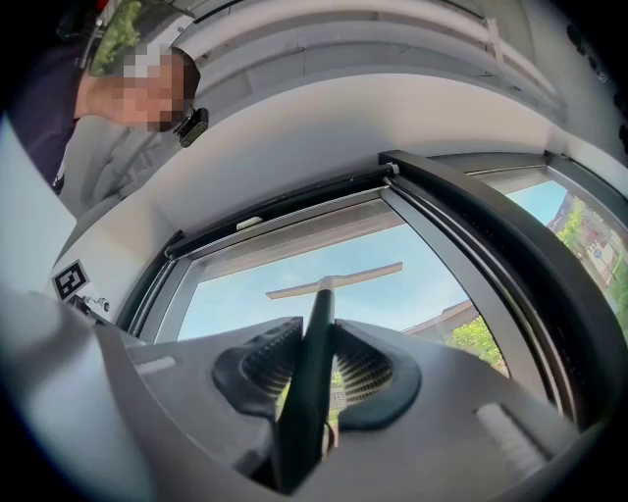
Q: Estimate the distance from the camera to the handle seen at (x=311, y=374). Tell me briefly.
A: 79 millimetres.
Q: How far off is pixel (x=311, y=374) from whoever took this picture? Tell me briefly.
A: About 79 millimetres from the camera.
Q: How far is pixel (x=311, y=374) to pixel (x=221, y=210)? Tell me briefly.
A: Roughly 556 millimetres in a straight line.
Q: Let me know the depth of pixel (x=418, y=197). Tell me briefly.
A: About 241 millimetres.
